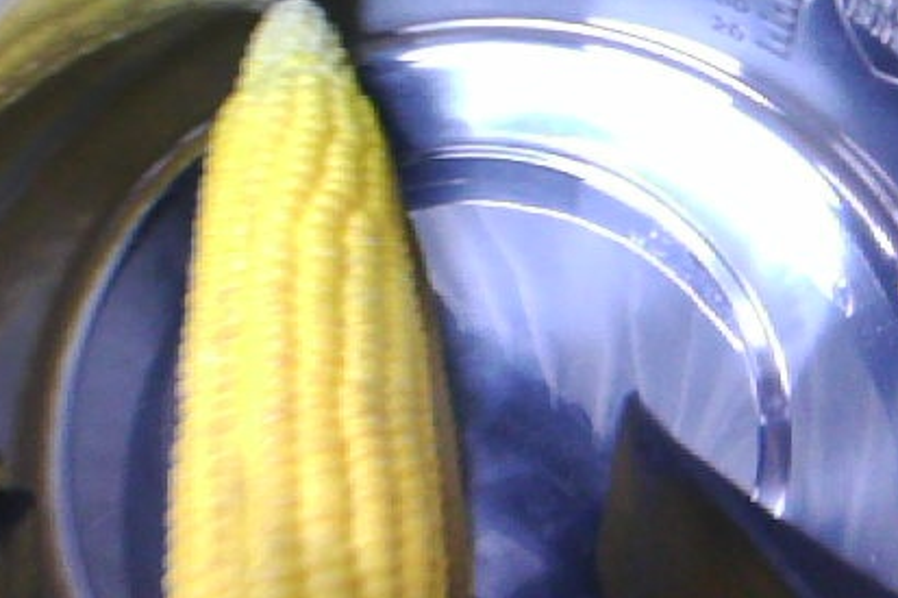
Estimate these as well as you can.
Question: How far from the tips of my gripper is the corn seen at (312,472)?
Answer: The Euclidean distance from the gripper fingertips to the corn is 2.8 in.

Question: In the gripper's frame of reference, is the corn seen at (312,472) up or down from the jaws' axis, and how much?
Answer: In the tool frame, the vertical correction needed to align with the corn seen at (312,472) is 1.4 in down.

